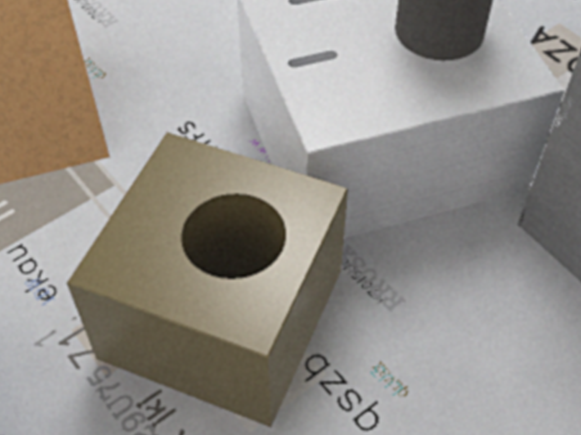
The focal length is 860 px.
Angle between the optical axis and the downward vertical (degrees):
37
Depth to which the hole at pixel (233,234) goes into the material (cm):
4.6
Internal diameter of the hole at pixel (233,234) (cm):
3.2
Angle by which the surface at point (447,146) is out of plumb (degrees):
0
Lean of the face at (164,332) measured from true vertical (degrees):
0
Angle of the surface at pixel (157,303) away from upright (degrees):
90
